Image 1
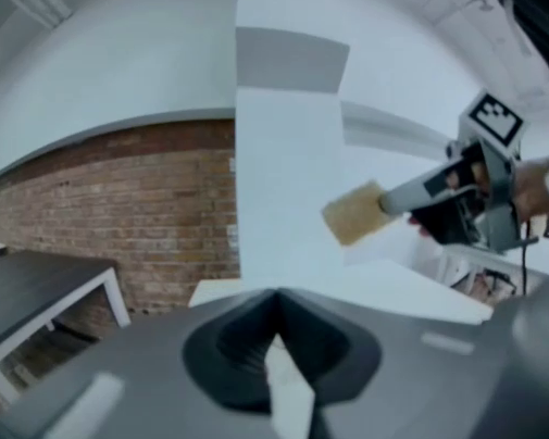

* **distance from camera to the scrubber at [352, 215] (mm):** 179
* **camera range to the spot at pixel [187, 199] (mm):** 682
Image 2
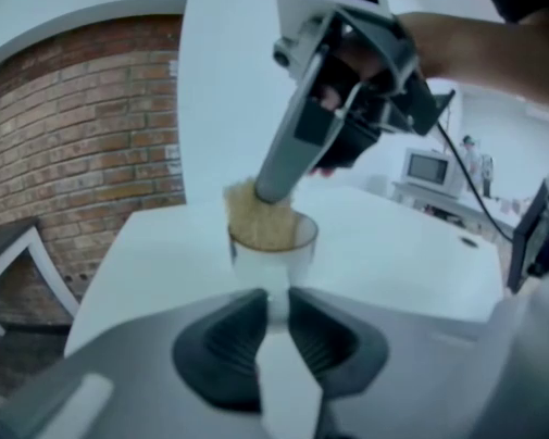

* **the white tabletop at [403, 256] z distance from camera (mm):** 240
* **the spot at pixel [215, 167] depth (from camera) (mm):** 419
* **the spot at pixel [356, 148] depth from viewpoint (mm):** 136
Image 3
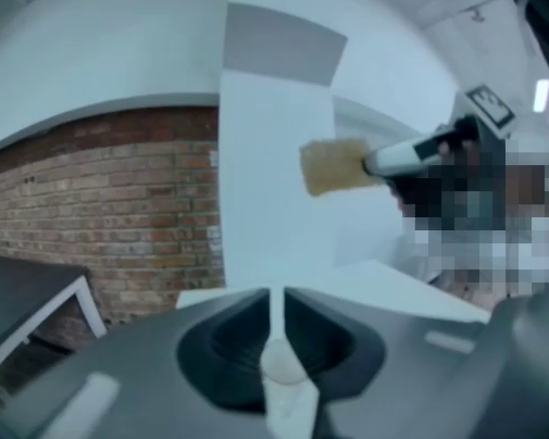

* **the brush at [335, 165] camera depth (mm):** 159
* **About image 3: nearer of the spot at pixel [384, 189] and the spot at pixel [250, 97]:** spot at pixel [250, 97]
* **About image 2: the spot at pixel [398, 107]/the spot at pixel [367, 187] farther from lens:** spot at pixel [367, 187]
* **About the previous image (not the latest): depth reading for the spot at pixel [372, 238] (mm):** 296
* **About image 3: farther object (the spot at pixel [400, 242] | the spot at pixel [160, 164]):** spot at pixel [400, 242]
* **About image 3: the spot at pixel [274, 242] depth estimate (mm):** 541
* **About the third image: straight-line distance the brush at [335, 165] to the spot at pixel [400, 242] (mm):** 1277
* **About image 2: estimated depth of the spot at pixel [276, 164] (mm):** 99
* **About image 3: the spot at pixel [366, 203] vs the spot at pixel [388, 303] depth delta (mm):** 478
